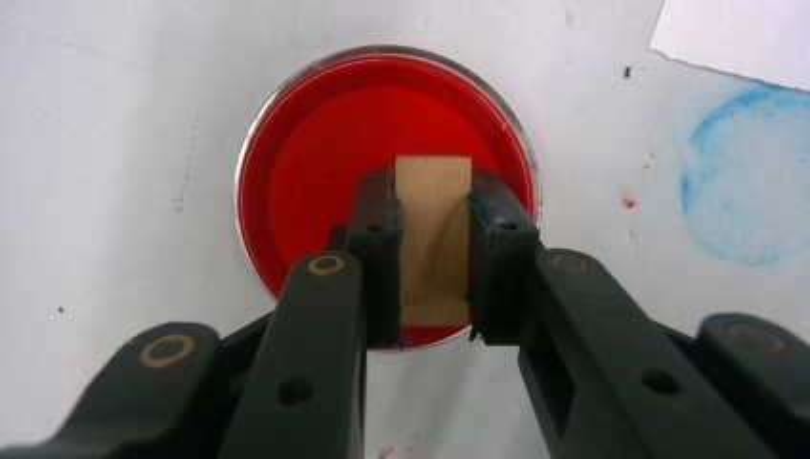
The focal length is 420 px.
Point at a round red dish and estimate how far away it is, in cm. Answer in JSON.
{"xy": [383, 102], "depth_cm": 10.2}
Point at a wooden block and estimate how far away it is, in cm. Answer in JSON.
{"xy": [434, 176], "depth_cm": 8.9}
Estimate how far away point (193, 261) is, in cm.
12.8
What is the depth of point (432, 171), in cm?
8.9
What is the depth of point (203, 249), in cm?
12.7
